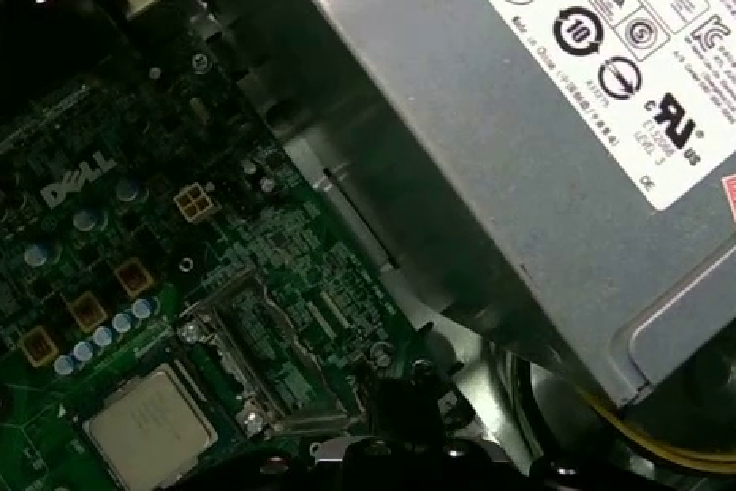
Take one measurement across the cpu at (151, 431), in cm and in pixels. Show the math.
Physical size ≈ 3.3 cm
Opposite edges: (107, 463), (194, 402)
Size in pixels = √((194 − 107)² + (463 − 402)²) = 106 px
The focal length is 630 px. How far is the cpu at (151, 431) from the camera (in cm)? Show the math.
Distance = focal length × physical size / size in pixels = 630 × 3.3 / 106 = 19.6 cm
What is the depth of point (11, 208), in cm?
21.3
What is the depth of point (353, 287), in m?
0.216
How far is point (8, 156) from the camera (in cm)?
21.5
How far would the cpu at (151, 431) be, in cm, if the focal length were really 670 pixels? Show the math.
Distance = focal length × physical size / size in pixels = 670 × 3.3 / 106 = 20.9 cm
